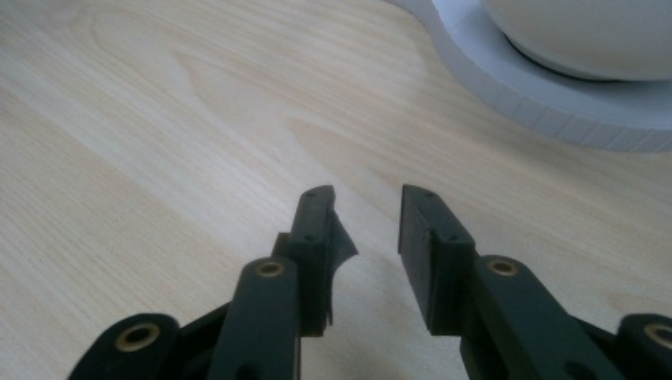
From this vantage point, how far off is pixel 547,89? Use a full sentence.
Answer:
By my estimate, pixel 547,89 is 15.0 cm from the camera.
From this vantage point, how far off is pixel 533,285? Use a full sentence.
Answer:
By my estimate, pixel 533,285 is 6.3 cm from the camera.
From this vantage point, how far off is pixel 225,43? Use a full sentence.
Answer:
By my estimate, pixel 225,43 is 19.3 cm from the camera.
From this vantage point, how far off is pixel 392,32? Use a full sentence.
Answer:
By my estimate, pixel 392,32 is 19.2 cm from the camera.
